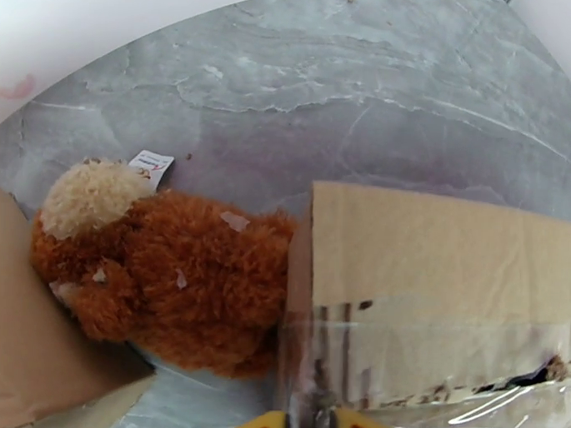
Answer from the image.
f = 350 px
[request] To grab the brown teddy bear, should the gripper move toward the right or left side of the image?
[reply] left
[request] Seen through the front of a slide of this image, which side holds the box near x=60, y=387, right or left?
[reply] left
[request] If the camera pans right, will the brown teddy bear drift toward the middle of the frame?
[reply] no
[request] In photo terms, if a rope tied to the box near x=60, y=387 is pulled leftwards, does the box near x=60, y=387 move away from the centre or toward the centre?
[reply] away from the centre
